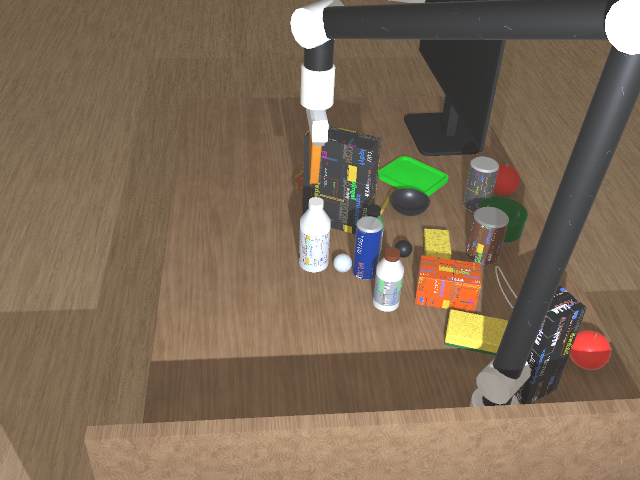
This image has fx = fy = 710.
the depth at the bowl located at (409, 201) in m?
around 1.73m

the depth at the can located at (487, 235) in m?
around 1.50m

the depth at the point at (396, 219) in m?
around 1.68m

